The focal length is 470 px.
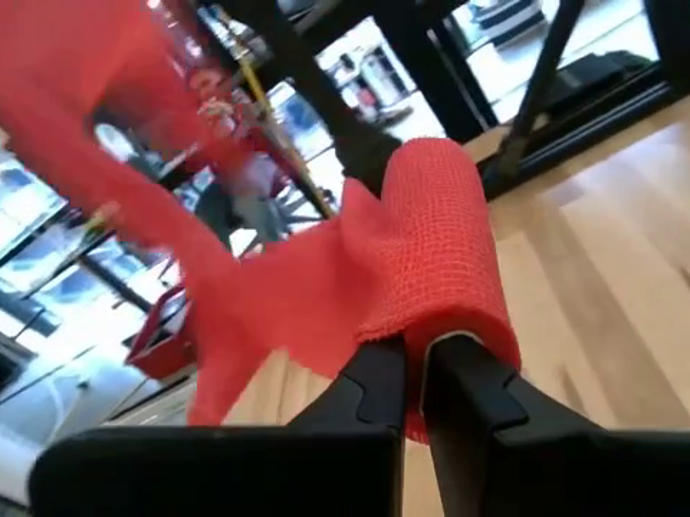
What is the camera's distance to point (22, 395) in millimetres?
3909

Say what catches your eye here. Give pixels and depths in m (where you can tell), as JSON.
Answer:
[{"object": "small roll", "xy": [440, 244], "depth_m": 0.108}, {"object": "flat band", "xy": [259, 289]}]

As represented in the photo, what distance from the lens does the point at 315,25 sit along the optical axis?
0.848 metres

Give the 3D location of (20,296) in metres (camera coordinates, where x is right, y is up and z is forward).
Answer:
(-2.802, -0.331, 4.090)

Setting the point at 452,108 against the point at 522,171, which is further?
the point at 452,108

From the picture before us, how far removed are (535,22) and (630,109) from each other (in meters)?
2.725

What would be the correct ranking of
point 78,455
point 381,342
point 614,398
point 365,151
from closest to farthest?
point 78,455, point 381,342, point 614,398, point 365,151

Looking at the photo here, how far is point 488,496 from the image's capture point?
0.060 meters

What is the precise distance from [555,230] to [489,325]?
0.462 m

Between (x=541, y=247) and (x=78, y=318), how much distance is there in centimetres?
460.0

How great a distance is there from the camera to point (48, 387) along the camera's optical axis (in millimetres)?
3688

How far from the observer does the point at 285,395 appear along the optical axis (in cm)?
59.9

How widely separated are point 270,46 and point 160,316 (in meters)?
2.498

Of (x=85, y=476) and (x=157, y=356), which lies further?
(x=157, y=356)

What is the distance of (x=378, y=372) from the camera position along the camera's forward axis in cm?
7.6

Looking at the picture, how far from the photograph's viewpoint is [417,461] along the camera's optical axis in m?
0.413

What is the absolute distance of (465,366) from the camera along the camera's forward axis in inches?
3.03

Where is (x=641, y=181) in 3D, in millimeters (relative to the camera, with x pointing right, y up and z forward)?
(312, 81, 475)
